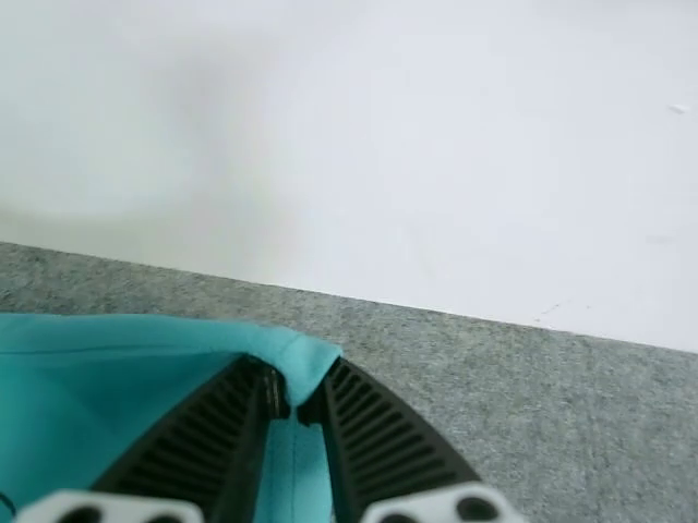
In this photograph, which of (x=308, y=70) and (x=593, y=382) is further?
(x=593, y=382)

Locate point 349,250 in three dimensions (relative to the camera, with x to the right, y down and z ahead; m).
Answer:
(0.005, -0.005, 0.312)

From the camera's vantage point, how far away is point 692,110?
0.713ft

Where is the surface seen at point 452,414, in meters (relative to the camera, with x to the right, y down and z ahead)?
(0.062, 0.089, 0.281)

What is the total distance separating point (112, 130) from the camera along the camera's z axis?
26.7 cm

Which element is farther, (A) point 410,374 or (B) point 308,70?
(A) point 410,374

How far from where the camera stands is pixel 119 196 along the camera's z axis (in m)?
0.304

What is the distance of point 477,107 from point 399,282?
5.13 inches

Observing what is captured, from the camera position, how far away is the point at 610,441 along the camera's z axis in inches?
10.87

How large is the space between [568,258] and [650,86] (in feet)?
0.368

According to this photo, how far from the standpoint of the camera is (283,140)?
0.257 metres

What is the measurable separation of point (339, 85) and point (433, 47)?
0.148 ft

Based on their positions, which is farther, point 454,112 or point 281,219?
point 281,219

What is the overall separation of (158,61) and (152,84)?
0.014 m

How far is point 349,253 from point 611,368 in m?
0.176

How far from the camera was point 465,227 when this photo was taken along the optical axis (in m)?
0.288

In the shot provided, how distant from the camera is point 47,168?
0.967 feet

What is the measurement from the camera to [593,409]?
289 millimetres

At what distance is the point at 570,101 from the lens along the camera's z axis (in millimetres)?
222

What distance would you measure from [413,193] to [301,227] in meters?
0.073

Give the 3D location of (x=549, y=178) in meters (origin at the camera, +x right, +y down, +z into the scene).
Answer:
(0.106, -0.041, 0.256)
